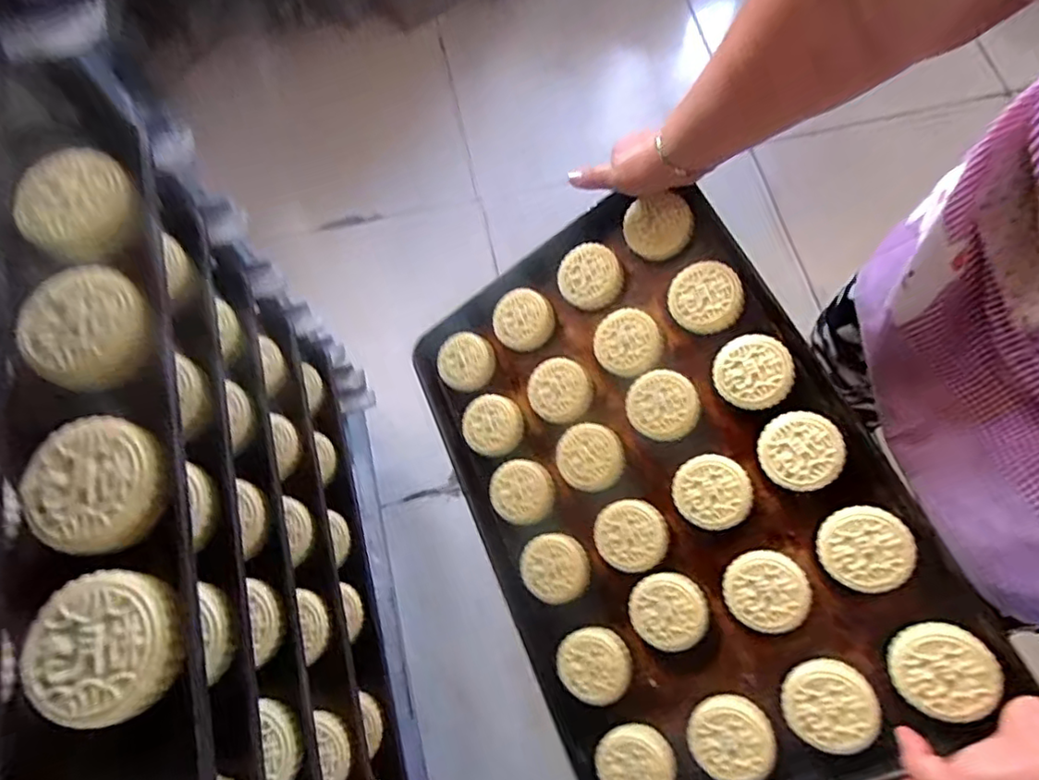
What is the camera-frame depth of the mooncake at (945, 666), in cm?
48.3
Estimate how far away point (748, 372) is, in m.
0.576
